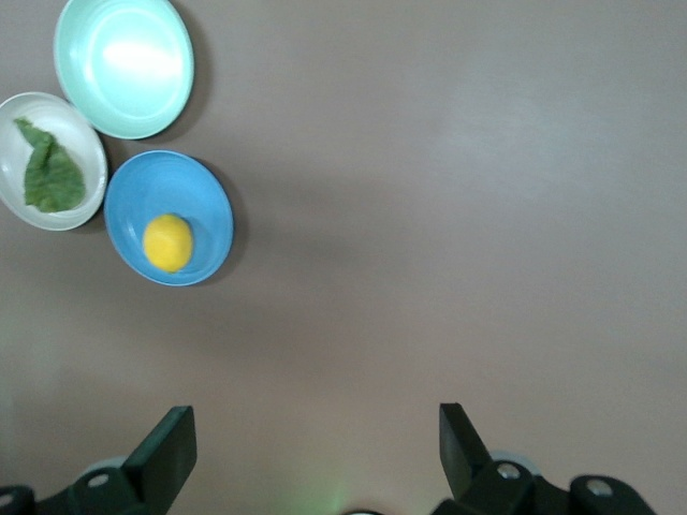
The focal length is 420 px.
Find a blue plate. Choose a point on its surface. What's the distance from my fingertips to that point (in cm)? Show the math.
Where the fingertips would meet: at (318, 410), depth ~ 16.4 cm
Blue plate: at (158, 182), depth ~ 60.1 cm
Forward = object depth - fingertip depth = 60.1 - 16.4 = 43.7 cm
Right of the fingertips ~ -26.2 cm
Down from the fingertips ~ -17.1 cm
Total distance = sqrt(forward**2 + right**2 + down**2) = sqrt(43.7**2 + (-26.2)**2 + (-17.1)**2) = 53.7 cm
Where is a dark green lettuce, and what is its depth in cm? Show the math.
Pixel: (54, 179)
Edge pixels: (46, 132), (57, 212)
Size in pixels = sqrt((57 - 46)**2 + (212 - 132)**2) = 81 px
Real size ~ 11.6 cm
Depth = focal length * real size / size in pixels = 420 * 11.6 / 81 = 60.1 cm
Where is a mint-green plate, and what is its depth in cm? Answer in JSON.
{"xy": [122, 50], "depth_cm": 55.5}
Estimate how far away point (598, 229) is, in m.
0.521
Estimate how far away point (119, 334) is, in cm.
68.5
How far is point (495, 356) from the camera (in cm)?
58.5
